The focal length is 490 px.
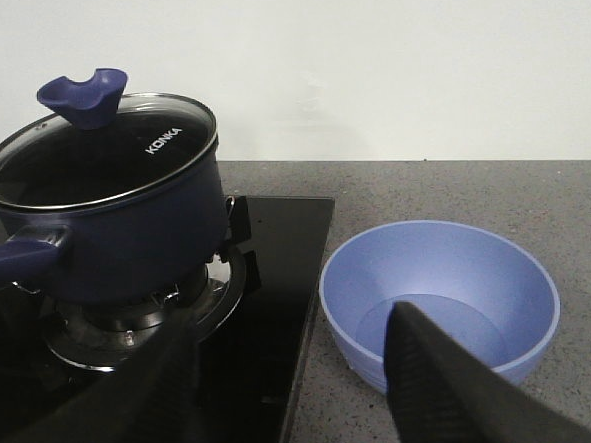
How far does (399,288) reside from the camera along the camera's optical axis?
39.7 cm

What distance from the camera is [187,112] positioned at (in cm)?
39.6

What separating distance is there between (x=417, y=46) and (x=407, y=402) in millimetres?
517

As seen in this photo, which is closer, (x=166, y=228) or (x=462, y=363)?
(x=462, y=363)

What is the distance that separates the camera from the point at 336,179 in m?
0.60

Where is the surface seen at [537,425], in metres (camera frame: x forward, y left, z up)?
(0.068, -0.033, -0.028)

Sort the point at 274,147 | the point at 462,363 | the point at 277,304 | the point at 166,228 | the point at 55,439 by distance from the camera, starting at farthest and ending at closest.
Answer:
1. the point at 274,147
2. the point at 277,304
3. the point at 166,228
4. the point at 462,363
5. the point at 55,439

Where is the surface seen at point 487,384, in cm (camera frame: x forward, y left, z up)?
(8.0, -3.1, -2.6)

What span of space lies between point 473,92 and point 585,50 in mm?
117

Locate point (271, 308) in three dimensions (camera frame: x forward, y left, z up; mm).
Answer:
(421, 21, -74)

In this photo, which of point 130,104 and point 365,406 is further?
point 130,104

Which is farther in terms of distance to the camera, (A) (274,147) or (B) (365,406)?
(A) (274,147)

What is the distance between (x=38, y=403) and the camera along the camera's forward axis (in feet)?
1.19

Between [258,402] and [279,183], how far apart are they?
315 millimetres

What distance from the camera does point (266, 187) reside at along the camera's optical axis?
0.60 metres

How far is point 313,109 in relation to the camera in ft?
2.01

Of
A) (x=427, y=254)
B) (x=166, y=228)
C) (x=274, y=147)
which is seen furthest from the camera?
(x=274, y=147)

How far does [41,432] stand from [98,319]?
35.2 cm

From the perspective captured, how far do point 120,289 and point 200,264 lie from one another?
58mm

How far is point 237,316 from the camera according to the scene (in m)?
0.42

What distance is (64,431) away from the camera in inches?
2.67

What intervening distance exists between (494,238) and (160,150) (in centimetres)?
24.7

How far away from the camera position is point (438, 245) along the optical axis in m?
0.38
